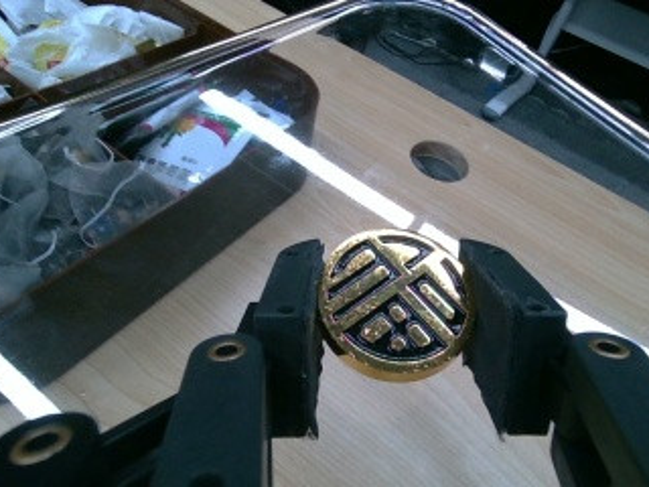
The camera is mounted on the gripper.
### What's the depth to the round gold-and-black knob located at (396,303)?
about 88 millimeters

### What's the depth to point (530,106)?
about 1633 millimeters

### What's the depth to point (215,358)?
about 67 millimeters

### What's the depth to point (554,179)?
about 367 millimeters

### What's the depth to point (224,313)?
about 247 millimeters

